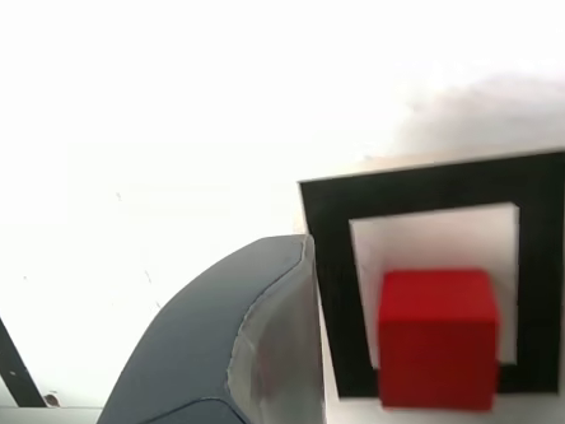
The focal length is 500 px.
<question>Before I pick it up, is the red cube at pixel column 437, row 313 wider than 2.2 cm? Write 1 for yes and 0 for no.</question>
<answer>1</answer>
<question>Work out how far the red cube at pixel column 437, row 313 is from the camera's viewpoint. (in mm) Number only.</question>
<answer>168</answer>
